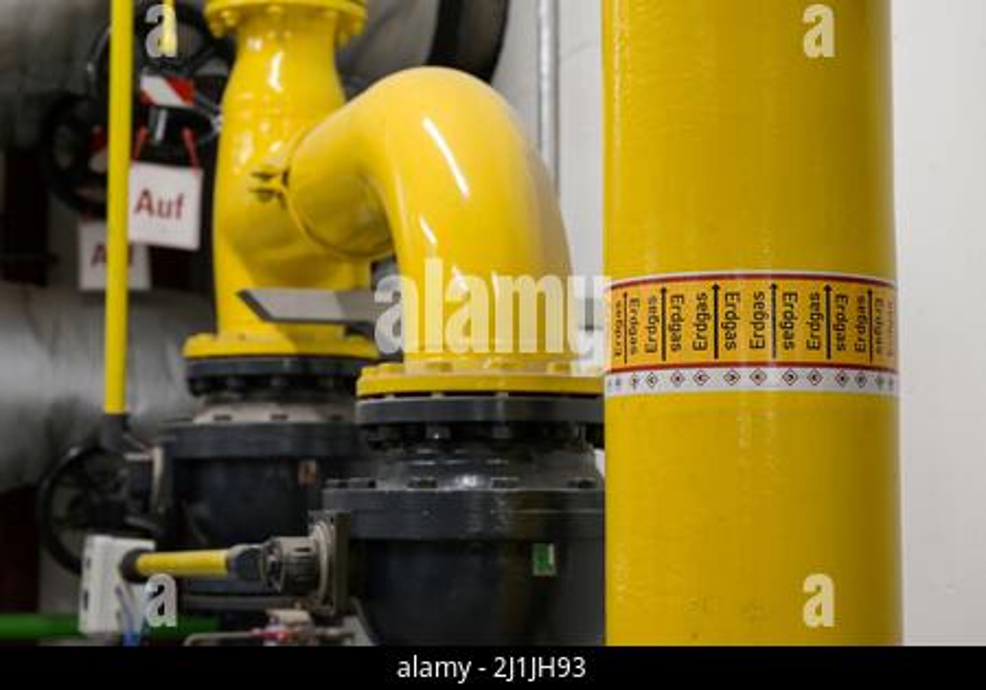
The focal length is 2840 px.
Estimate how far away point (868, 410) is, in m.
2.709
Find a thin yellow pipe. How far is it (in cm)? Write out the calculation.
Pixel: (185, 564)
Opposite edges: (134, 566), (226, 564)
Apparent size = √((226 − 134)² + (566 − 564)²) = 92 px
Actual size ≈ 11.8 cm
Distance = focal length × actual size / apparent size = 2840 × 11.8 / 92 = 364.3 cm
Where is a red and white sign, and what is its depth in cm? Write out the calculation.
Pixel: (165, 207)
Opposite edges: (152, 165), (178, 248)
Apparent size = √((178 − 152)² + (248 − 165)²) = 87 px
Actual size ≈ 14.6 cm
Distance = focal length × actual size / apparent size = 2840 × 14.6 / 87 = 476.6 cm
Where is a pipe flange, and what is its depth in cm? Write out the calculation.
Pixel: (478, 380)
Opposite edges: (360, 380), (601, 380)
Apparent size = 601 − 360 = 241 px
Actual size ≈ 28.1 cm
Distance = focal length × actual size / apparent size = 2840 × 28.1 / 241 = 331.1 cm
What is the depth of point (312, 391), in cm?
427.4
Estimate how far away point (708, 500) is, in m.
2.681
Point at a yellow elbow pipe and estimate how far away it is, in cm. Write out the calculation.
Pixel: (441, 224)
Opposite edges: (373, 88), (529, 391)
Apparent size = √((529 − 373)² + (391 − 88)²) = 341 px
Actual size ≈ 40.9 cm
Distance = focal length × actual size / apparent size = 2840 × 40.9 / 341 = 340.6 cm
